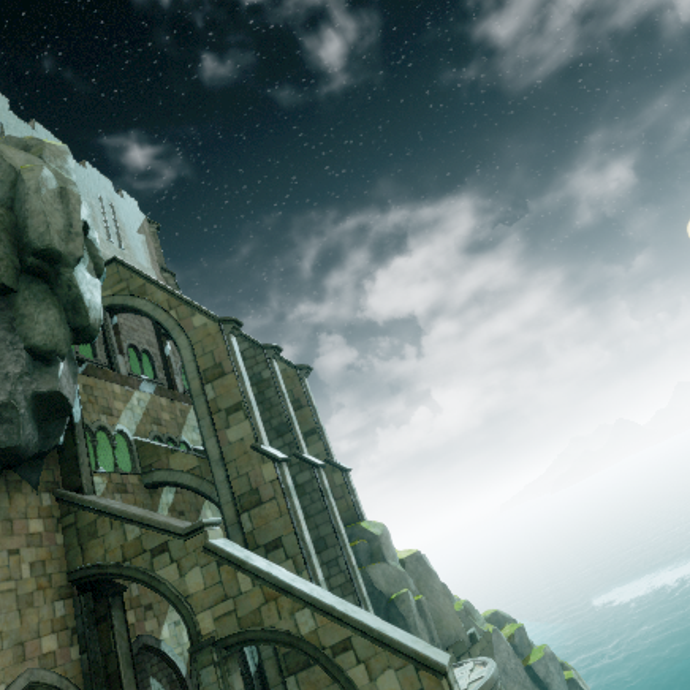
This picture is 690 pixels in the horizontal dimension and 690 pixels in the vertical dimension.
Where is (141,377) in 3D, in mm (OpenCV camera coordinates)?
(-9409, 1397, 24991)

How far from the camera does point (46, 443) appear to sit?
54.4 ft

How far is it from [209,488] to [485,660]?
12.2m

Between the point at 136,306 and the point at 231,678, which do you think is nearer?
the point at 231,678

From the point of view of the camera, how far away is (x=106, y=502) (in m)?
16.9

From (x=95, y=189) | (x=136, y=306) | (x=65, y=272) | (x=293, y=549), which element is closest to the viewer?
(x=65, y=272)

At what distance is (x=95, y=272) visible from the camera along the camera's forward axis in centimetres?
1860

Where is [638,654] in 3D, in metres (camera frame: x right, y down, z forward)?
(43.75, 45.48, 75.13)

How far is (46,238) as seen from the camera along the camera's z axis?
53.8ft

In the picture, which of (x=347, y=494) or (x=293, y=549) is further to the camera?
(x=347, y=494)

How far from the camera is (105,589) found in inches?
632

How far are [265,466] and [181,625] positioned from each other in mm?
6261

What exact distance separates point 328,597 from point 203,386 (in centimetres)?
1038

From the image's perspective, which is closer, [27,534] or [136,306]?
[27,534]

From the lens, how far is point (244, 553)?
50.4ft

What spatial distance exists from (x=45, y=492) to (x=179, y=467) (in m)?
4.98

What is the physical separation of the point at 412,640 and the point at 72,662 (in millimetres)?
9374

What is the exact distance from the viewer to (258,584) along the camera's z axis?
14571 mm

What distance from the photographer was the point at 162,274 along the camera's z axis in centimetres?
3449

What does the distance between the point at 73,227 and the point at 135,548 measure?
10.3 m

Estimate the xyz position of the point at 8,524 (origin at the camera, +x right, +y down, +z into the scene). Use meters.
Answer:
(-9.15, 4.85, 15.31)

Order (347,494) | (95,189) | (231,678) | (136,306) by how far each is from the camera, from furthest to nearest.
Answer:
(95,189)
(347,494)
(136,306)
(231,678)

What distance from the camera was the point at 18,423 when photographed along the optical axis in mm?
15082
